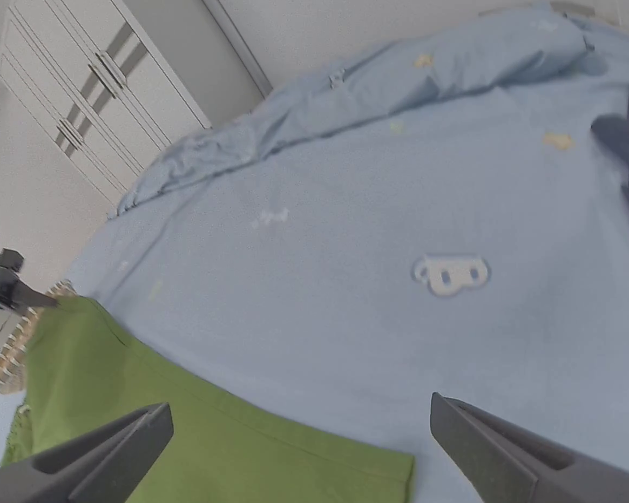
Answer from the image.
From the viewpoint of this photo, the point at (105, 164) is 64.6 inches away.
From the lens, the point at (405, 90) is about 15.8 inches away.
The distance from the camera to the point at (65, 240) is 79.0 inches.
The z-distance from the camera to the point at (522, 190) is 7.9 inches.
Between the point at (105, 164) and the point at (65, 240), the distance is 40.6 inches.
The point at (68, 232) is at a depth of 78.7 inches.
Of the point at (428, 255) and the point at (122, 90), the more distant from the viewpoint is the point at (122, 90).
